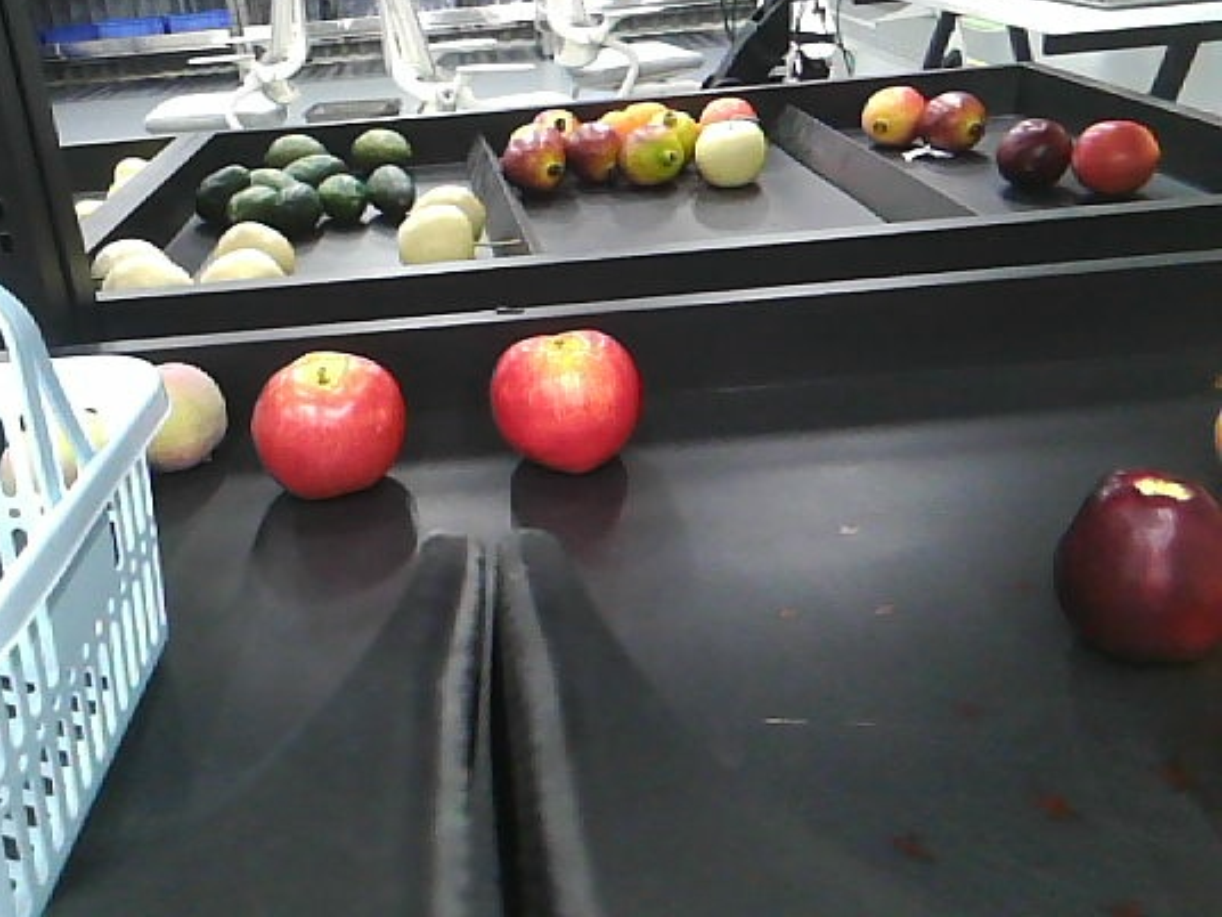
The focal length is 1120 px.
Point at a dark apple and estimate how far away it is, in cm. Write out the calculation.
Position in the image: (1138, 557)
Opposite edges: (1137, 471), (1137, 660)
Span in pixels = 660 - 471 = 189 px
Real span ~ 8.4 cm
Depth = focal length * real span / span in pixels = 1120 * 8.4 / 189 = 49.8 cm
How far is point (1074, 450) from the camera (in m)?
0.708
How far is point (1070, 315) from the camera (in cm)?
82.1
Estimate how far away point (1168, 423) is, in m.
0.733
